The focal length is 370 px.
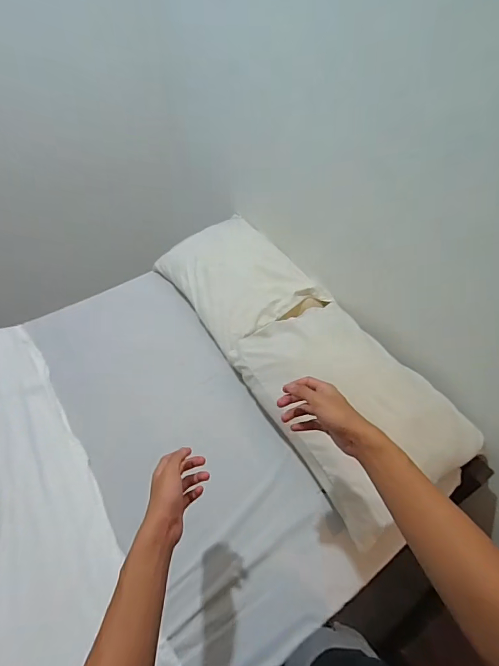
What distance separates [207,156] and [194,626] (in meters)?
1.48

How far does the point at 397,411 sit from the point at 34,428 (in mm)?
905

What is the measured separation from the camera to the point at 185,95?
1390mm

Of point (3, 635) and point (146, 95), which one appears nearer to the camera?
point (3, 635)

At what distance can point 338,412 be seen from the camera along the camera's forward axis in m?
0.52

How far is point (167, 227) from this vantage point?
1.50 metres

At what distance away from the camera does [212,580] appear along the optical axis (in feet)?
2.56

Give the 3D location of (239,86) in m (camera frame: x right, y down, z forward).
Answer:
(-0.038, -0.911, 1.385)

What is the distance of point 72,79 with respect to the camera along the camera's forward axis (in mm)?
1226

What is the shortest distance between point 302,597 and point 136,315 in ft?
3.41

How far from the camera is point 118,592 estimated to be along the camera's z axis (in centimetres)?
44.3

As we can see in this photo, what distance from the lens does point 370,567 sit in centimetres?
81.4

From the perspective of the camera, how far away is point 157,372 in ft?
4.53

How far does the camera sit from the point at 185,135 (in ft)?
4.73

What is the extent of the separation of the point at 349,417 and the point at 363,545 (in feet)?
1.23

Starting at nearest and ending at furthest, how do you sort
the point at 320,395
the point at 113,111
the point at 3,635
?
the point at 320,395 < the point at 3,635 < the point at 113,111

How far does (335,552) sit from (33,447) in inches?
29.75

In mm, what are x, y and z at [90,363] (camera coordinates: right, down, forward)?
(-564, 109, 1331)

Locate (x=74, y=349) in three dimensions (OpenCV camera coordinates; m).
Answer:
(-0.620, 0.057, 1.325)

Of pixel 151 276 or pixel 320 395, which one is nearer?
pixel 320 395

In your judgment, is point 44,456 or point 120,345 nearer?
point 44,456

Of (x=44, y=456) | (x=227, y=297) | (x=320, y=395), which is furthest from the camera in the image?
(x=227, y=297)

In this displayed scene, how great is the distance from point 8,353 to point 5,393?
0.15 m
